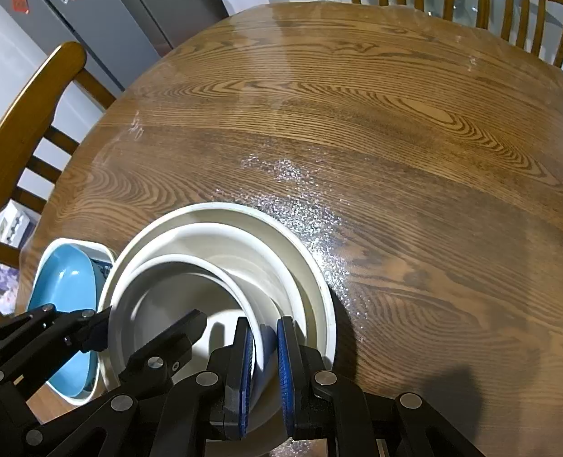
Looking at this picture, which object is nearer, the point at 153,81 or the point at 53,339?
the point at 53,339

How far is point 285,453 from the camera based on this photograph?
13.4 cm

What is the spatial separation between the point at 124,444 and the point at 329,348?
9.2 centimetres

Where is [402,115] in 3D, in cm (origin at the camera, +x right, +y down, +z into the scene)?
(10.8, -10.2, 21.8)

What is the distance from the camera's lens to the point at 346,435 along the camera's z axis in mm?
52

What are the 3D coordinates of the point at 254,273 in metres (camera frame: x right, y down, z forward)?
(-0.014, 0.024, 0.144)

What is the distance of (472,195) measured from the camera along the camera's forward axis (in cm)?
17.6

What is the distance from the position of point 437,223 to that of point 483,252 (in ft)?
0.136

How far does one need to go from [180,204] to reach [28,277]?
26.5 centimetres

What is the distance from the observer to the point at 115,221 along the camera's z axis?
244mm

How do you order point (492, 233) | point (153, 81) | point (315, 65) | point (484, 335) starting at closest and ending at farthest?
point (484, 335), point (492, 233), point (315, 65), point (153, 81)

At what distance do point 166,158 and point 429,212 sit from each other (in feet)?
0.792

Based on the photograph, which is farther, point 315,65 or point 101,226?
point 315,65

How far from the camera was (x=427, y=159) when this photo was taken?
0.643 feet

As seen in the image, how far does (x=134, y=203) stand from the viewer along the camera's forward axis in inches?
9.68

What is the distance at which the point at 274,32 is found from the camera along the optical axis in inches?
12.74

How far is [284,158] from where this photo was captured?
0.736 ft
